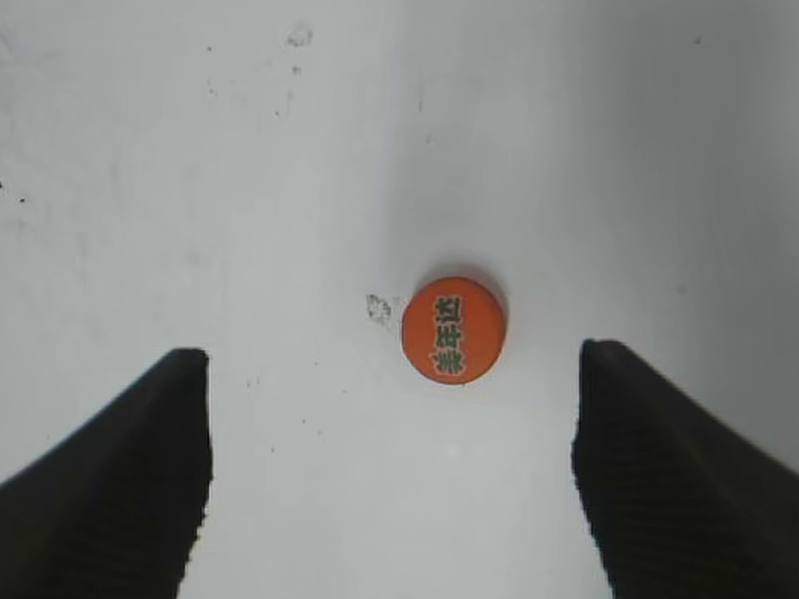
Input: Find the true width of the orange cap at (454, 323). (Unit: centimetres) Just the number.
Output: 2.8
